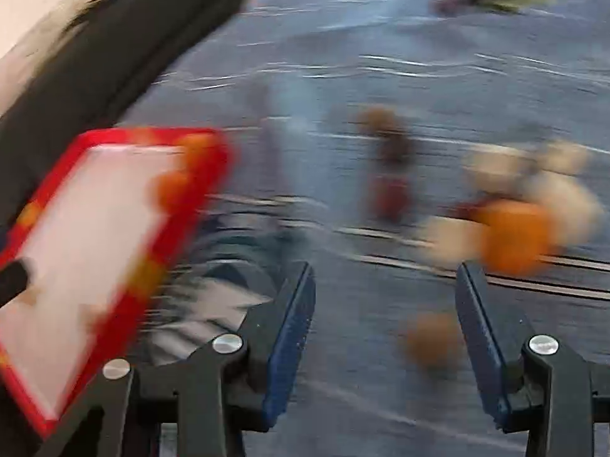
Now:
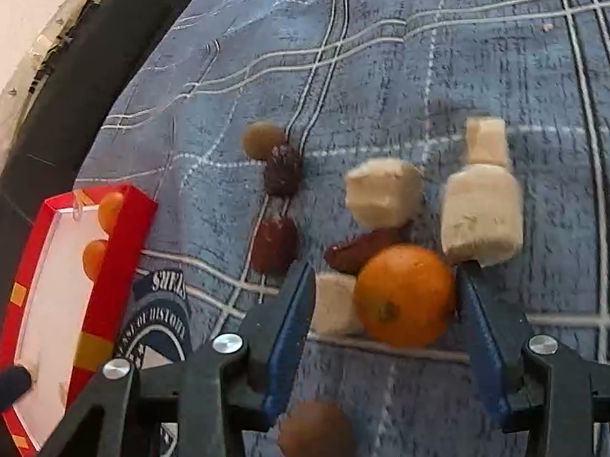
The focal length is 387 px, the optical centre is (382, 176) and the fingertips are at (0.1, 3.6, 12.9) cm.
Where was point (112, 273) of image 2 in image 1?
[187, 207]
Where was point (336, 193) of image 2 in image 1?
[440, 169]
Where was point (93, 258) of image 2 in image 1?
[169, 187]
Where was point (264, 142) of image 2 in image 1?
[384, 120]
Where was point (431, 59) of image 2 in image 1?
[522, 91]
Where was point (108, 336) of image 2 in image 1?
[166, 265]
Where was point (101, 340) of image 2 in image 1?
[158, 266]
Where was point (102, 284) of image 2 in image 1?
[175, 214]
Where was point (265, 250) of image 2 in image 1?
[384, 201]
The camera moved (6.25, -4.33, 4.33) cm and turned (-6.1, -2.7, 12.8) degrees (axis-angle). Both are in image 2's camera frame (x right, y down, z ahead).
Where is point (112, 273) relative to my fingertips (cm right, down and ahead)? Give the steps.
Same point in image 1: (187, 207)
Lens distortion: too large to triangulate
Depth ≈ 20.8 cm
Right of the camera ≈ -18.3 cm
Down from the camera ≈ 6.6 cm
From the fingertips = (right, down, depth) − fingertips = (-18.3, 6.6, 20.8) − (0.1, 3.6, 12.9) = (-18.4, 3.0, 7.9) cm
Between the fingers? no
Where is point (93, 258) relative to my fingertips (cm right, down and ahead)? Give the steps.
Same point in image 1: (169, 187)
Lens distortion: too large to triangulate
Depth ≈ 20.7 cm
Right of the camera ≈ -20.0 cm
Down from the camera ≈ 5.7 cm
From the fingertips = (right, down, depth) − fingertips = (-20.0, 5.7, 20.7) − (0.1, 3.6, 12.9) = (-20.1, 2.1, 7.8) cm
Between the fingers? no
